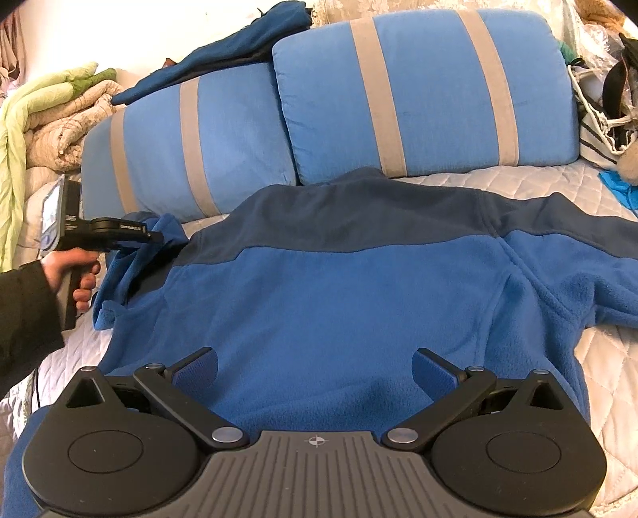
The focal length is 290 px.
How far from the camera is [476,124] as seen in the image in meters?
0.413

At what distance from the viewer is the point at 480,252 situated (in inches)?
11.06

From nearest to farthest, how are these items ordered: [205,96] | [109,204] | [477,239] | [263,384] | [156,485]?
[156,485] < [263,384] < [477,239] < [205,96] < [109,204]

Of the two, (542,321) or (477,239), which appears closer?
(542,321)

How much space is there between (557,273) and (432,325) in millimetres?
131

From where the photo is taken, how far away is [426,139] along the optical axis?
1.482 feet

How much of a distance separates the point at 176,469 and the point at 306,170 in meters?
0.556

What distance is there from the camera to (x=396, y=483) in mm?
42

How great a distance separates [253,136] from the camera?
52.0cm

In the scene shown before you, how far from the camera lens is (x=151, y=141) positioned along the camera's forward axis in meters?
0.531

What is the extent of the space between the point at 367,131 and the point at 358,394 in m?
0.434

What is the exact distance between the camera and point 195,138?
525 mm

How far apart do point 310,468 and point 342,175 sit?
477 millimetres

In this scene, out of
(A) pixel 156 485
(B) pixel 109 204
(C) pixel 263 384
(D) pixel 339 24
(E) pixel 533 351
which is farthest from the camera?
(B) pixel 109 204

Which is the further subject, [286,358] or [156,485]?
[286,358]

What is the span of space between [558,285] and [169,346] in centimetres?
38.2

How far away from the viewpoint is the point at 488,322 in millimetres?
212

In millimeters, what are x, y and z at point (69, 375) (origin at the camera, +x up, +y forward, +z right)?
(-150, 326, -381)

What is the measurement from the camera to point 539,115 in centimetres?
36.5

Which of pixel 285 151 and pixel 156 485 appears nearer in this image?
pixel 156 485

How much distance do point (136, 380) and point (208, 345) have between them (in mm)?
220

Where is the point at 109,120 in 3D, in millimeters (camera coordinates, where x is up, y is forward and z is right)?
(389, 532, -508)

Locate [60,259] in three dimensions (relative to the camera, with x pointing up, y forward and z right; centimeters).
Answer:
(2.3, 26.8, -31.5)
